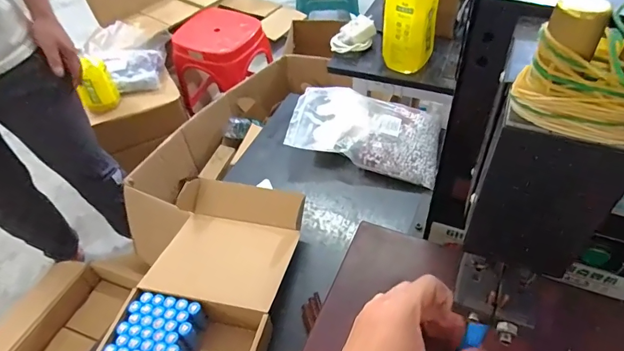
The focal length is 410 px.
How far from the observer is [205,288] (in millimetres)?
502

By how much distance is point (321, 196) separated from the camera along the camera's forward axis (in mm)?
645

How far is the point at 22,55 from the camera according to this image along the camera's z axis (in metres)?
0.871

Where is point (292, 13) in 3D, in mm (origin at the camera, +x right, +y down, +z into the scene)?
(-104, -904, 2323)

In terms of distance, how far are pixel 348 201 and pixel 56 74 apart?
2.357 ft

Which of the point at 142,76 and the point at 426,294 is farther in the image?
the point at 142,76

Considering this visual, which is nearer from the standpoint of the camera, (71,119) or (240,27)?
(71,119)

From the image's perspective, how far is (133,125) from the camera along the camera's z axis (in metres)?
1.410

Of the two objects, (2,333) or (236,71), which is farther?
(236,71)

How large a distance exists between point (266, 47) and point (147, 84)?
47.3 centimetres

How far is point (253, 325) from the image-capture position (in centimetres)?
47.0

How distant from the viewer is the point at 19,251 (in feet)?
4.899

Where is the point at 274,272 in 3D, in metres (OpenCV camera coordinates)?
(-0.045, 0.121, 0.520)

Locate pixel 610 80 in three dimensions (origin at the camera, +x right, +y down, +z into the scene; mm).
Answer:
(128, -41, 167)

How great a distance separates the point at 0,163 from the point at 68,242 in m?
0.359

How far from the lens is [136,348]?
45.7cm

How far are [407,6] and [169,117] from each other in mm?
993

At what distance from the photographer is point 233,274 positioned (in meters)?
0.516

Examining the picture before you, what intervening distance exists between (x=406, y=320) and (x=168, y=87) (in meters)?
1.340

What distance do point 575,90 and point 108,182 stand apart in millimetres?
1253

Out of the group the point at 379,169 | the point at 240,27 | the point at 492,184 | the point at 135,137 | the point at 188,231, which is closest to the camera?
the point at 492,184

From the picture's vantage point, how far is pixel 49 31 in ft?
2.928

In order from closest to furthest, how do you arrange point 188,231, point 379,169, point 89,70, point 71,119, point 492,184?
1. point 492,184
2. point 188,231
3. point 379,169
4. point 71,119
5. point 89,70
